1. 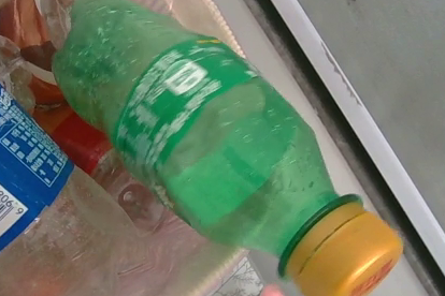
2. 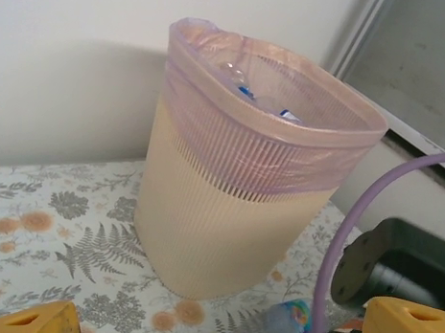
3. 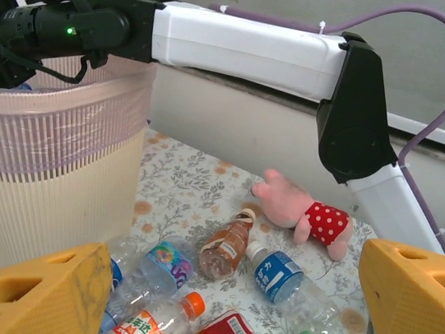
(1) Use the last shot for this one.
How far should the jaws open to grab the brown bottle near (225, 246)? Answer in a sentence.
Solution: That'd be about 2.2 inches.
